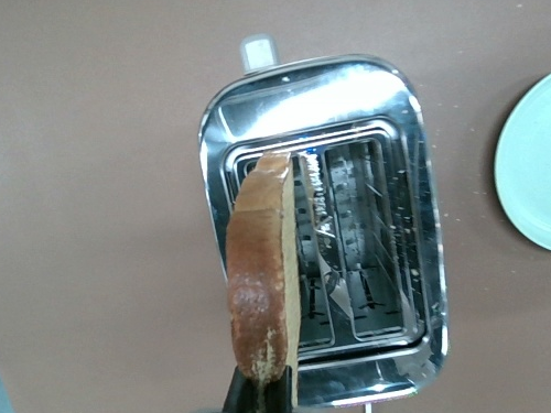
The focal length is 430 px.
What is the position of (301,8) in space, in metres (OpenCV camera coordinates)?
(0.026, -0.198, 0.435)

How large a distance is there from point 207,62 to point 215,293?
25.4 centimetres

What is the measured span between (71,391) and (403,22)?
579 millimetres

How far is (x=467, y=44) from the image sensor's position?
1.406 ft

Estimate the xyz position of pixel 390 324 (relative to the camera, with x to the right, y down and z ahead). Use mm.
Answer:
(84, 86, 304)

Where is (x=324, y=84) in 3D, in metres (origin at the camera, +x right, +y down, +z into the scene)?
(0.031, -0.076, 0.270)

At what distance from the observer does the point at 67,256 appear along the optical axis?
0.500m

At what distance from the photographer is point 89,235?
493 millimetres

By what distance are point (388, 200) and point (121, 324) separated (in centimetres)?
37.4

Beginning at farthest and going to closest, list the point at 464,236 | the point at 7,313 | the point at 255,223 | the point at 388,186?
the point at 7,313 > the point at 464,236 > the point at 388,186 > the point at 255,223

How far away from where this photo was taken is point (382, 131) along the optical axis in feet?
0.900

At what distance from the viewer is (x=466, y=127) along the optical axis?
17.40 inches

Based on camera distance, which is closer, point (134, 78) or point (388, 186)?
point (388, 186)

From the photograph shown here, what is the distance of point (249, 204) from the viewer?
0.154 metres

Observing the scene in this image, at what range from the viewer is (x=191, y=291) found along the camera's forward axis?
497mm

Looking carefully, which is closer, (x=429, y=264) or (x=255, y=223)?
(x=255, y=223)

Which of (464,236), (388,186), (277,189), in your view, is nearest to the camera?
(277,189)

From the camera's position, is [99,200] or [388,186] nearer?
[388,186]

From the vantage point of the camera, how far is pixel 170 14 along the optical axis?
44.4 cm

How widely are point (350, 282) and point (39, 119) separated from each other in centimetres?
38.5

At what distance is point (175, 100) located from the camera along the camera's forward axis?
1.506ft

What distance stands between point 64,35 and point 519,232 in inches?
20.79

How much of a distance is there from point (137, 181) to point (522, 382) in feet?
1.666
